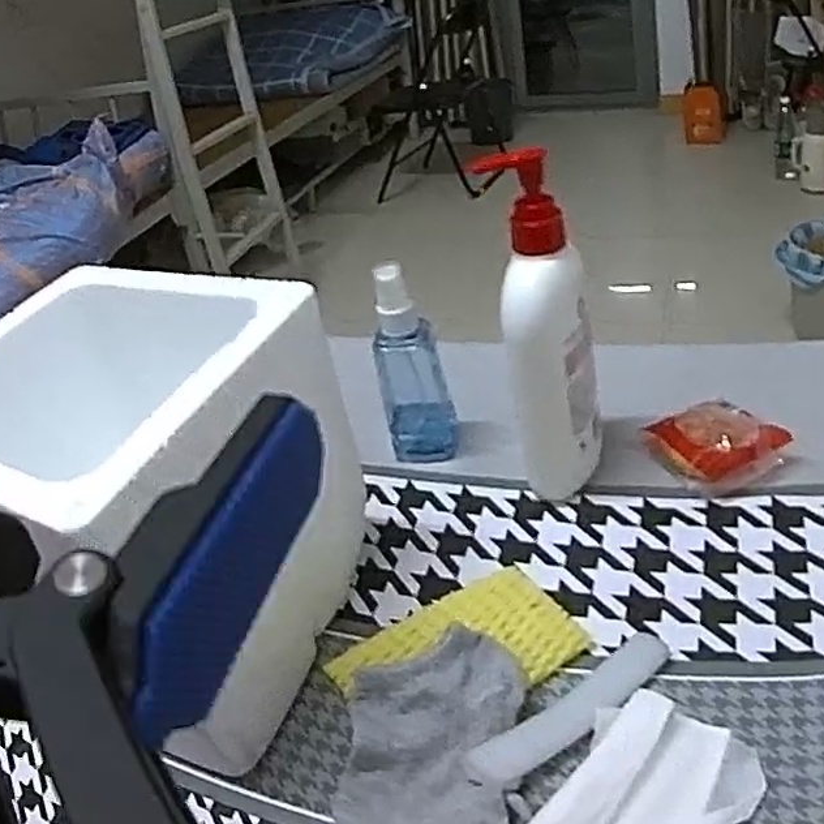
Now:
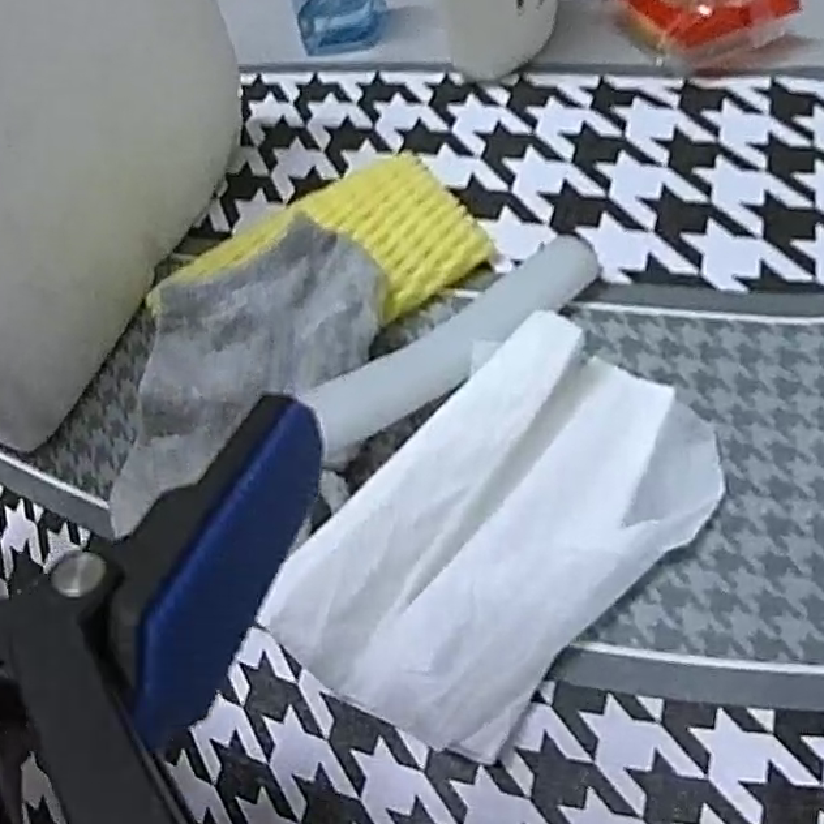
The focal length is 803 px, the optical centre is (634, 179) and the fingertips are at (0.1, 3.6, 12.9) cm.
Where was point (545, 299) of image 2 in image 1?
[636, 677]
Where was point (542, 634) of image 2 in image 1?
out of view
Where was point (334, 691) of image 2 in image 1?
out of view
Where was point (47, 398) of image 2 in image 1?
[257, 742]
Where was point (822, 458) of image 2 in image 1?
out of view
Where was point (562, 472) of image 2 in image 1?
[667, 784]
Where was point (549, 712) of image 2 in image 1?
out of view
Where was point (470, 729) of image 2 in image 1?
out of view
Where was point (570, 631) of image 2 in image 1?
out of view
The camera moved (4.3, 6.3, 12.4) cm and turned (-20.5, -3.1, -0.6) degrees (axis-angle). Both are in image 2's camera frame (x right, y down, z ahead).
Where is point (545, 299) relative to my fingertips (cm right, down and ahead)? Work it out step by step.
Match in image 1: (636, 677)
Lens distortion: large, but it mostly cancels out here
With the camera's turn undone = (636, 677) rotated by (20.5, 3.1, 0.6) degrees = (674, 340)
Shift in x = 674 - 545 = 129 px
Pixels from centre = 674 - 634 = 40 px
Depth = (focal length · move right - pixels from centre · move ahead) / shift = (803 · 4.3 - 40 · 12.4) / 129 = (3452.9 - 496) / 129 = 2956.9 / 129 = 22.9 cm
Right of the camera = (x - centre x) · depth / focal length = (545 - 634) · 22.9 / 803 = -2.5 cm
Down from the camera = (y - centre y) · depth / focal length = (299 - 179) · 22.9 / 803 = 3.4 cm
Offset = (right, down, depth) - fingertips = (-2.5, 3.4, 22.9) - (0.1, 3.6, 12.9) = (-2.6, -0.2, 10.0) cm
Would the fingertips close on that exact spot? no
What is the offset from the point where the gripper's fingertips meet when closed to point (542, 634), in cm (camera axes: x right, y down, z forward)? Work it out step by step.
Match in image 1: out of view, so can't triangulate
Depth ≈ 15.3 cm
Right of the camera ≈ -2.0 cm
Down from the camera ≈ 9.9 cm
Offset = (right, down, depth) - fingertips = (-2.0, 9.9, 15.3) - (0.1, 3.6, 12.9) = (-2.1, 6.3, 2.4) cm
Would the fingertips close on that exact spot? no
